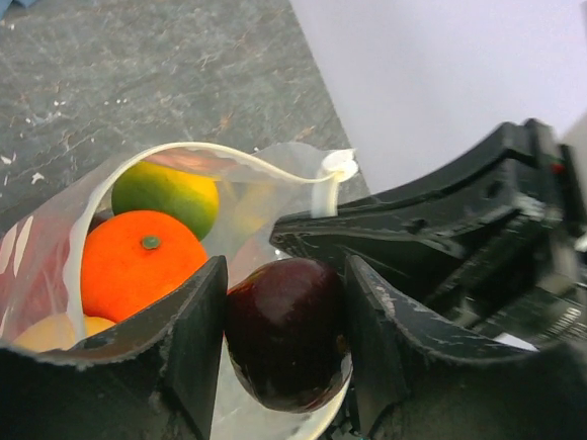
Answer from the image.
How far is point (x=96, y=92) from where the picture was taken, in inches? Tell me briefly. The range from the camera to point (x=96, y=92) is 15.2 inches.
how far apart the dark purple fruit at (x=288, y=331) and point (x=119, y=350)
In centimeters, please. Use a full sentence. The segment joining the dark purple fruit at (x=288, y=331) and point (x=119, y=350) has a length of 5.7 centimeters.
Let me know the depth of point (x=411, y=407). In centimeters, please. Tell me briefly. The depth of point (x=411, y=407) is 6.8 centimeters.
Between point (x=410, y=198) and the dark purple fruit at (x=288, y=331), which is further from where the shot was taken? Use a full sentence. Ranking the dark purple fruit at (x=288, y=331) and point (x=410, y=198) by depth, the farther comes out as point (x=410, y=198).
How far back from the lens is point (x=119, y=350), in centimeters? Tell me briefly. Point (x=119, y=350) appears at a camera distance of 6.8 centimeters.
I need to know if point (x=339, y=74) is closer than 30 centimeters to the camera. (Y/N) N
